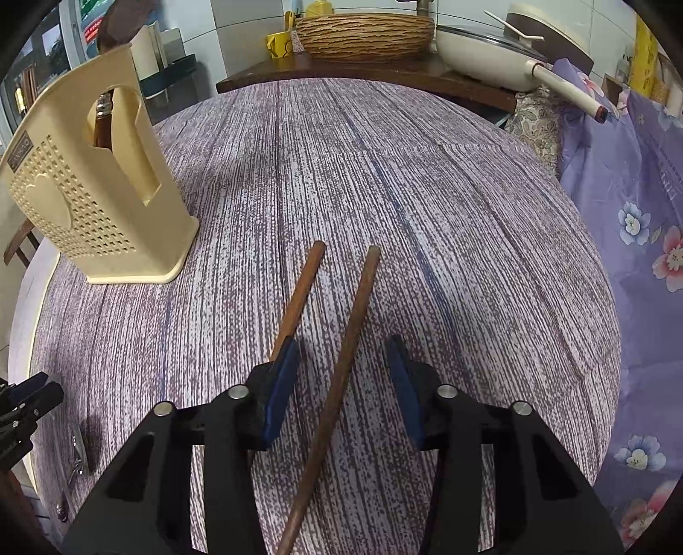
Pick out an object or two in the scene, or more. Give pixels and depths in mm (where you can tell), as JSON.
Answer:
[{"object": "floral purple cloth", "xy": [631, 213]}, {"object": "woven basket", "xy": [363, 33]}, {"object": "chopsticks", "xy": [345, 363], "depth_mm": 124}, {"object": "white pan", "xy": [490, 46]}]

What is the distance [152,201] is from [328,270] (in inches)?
4.83

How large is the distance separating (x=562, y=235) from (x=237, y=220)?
0.27 meters

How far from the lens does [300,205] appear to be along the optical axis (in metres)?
0.19

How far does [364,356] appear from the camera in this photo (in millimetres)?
126

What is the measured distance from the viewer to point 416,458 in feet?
0.31

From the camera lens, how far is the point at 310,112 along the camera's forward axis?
0.961ft

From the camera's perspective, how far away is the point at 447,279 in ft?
0.48

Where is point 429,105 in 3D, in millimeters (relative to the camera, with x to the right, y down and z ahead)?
(125, -244, 304)

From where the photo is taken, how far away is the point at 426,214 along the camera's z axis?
0.18m

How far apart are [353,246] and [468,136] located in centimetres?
21.7

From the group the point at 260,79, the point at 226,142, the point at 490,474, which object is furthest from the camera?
the point at 260,79

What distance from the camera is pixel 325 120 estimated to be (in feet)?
0.90

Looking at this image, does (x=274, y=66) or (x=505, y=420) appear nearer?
(x=505, y=420)

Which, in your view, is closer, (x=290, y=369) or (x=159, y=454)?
(x=159, y=454)

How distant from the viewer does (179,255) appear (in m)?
0.16

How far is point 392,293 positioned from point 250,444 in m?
0.11

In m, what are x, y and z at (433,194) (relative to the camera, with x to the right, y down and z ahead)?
(0.070, -0.063, 0.188)
